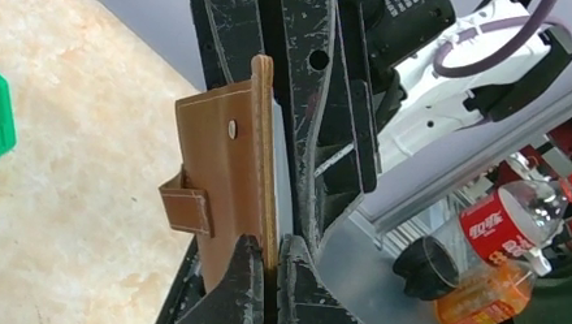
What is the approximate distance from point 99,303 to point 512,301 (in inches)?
27.05

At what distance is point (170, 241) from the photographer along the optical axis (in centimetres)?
64.4

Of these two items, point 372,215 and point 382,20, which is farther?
point 372,215

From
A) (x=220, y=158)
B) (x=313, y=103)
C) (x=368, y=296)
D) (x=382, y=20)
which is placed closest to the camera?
(x=220, y=158)

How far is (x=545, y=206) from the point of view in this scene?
2.861 ft

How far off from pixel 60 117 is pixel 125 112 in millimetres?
100

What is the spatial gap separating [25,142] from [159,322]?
0.756ft

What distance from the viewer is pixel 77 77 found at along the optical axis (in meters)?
0.690

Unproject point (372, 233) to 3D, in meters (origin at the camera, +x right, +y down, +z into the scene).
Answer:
(0.154, 0.128, 1.007)

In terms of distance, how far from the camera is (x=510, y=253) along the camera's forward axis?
2.850 ft

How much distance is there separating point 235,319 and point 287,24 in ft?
0.475

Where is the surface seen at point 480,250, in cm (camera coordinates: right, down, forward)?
(30.1, 13.7, 87.3)

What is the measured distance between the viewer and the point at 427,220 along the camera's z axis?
46.59 inches

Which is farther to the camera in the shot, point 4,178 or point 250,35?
point 4,178

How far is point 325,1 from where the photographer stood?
8.58 inches

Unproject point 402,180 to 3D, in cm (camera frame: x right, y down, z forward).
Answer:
(20.0, 3.2, 97.6)

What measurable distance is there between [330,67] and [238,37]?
0.038 m

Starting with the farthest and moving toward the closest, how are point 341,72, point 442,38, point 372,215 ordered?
point 372,215, point 442,38, point 341,72

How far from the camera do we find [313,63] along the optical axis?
215 mm

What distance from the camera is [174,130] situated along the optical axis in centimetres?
77.3

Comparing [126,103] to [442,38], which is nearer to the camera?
[442,38]

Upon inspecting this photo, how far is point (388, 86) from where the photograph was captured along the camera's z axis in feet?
1.207

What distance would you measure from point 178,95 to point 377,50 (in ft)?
1.825
